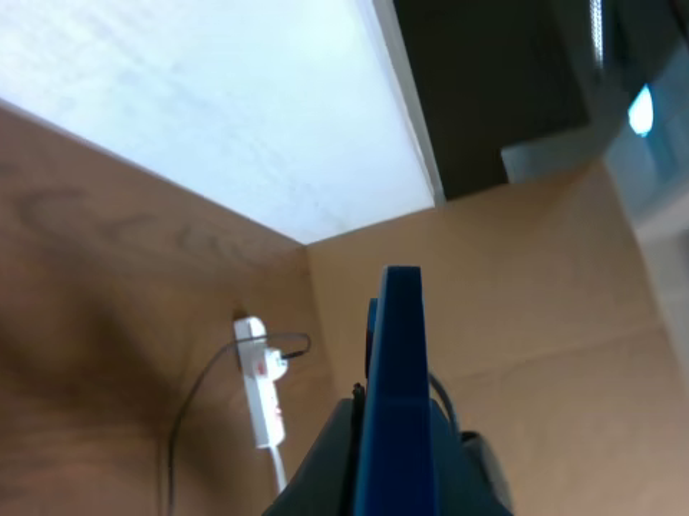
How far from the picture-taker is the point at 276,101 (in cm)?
53.8

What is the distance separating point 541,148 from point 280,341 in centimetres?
77.4

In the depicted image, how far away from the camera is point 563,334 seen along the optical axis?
99.3 cm

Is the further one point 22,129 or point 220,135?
point 220,135

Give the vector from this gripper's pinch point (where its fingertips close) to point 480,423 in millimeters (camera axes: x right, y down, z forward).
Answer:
(298, 340, 929)

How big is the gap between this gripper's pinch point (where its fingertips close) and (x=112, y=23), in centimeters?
42.8

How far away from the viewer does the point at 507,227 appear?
1067 millimetres

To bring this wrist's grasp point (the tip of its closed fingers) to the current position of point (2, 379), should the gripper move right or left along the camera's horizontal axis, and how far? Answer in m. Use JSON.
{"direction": "left", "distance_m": 0.283}

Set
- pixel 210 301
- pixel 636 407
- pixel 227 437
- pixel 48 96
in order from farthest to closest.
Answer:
pixel 636 407, pixel 210 301, pixel 227 437, pixel 48 96

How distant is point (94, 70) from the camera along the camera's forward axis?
45.5 cm

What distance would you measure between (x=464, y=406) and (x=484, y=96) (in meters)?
0.722

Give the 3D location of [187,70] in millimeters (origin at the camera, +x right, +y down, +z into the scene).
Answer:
(-152, -183, 470)

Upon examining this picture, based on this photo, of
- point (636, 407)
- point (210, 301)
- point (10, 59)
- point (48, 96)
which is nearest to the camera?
point (10, 59)

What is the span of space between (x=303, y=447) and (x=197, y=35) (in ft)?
2.450

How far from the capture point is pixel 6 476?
0.385 metres

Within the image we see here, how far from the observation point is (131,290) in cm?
57.4

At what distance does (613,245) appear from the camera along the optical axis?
979 millimetres

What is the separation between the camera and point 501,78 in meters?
1.054

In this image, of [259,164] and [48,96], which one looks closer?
[48,96]

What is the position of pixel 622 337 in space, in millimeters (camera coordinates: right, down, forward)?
(601, 173, 951)

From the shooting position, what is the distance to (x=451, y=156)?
45.84 inches

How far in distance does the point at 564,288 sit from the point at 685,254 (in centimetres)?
278.9

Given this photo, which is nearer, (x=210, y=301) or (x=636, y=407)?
(x=210, y=301)

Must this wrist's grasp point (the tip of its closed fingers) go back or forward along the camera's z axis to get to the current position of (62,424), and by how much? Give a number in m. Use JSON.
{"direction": "forward", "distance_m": 0.347}

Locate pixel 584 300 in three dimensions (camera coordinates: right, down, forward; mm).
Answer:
(534, 94, 986)

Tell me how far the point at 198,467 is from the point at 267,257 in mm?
471

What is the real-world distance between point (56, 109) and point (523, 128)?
0.960 meters
